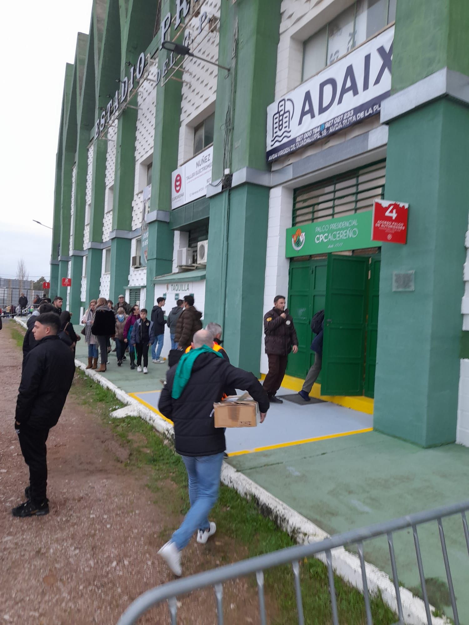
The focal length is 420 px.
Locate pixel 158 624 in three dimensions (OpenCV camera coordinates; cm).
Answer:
(-48, 199, 268)

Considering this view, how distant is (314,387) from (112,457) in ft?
14.0

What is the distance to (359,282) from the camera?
750cm

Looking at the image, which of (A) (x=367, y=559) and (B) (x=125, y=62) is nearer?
(A) (x=367, y=559)

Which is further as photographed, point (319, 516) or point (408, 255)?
point (408, 255)

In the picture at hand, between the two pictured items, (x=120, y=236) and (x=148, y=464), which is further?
(x=120, y=236)

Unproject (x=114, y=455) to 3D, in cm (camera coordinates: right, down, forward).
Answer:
(-160, 191, 560)

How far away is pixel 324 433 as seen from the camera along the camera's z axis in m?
6.09

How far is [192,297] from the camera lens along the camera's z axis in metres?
8.97

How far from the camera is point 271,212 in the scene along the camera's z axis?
9.70 metres

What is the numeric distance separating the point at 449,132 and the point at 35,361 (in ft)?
18.4

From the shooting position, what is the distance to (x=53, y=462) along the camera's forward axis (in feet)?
17.2

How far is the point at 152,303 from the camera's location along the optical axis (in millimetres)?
14539

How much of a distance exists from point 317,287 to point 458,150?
3.75 m

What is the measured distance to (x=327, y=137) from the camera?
26.7 ft

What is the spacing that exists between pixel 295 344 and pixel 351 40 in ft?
20.0

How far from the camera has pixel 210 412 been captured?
128 inches

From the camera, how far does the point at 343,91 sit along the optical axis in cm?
769

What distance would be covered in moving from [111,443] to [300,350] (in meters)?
4.51

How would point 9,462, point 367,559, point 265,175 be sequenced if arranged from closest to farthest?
1. point 367,559
2. point 9,462
3. point 265,175

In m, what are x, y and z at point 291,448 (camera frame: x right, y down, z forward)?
(0.74, 1.77, 5.47)

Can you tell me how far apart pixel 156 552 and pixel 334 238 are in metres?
6.36

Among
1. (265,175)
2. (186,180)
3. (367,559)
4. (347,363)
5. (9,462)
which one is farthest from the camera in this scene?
(186,180)
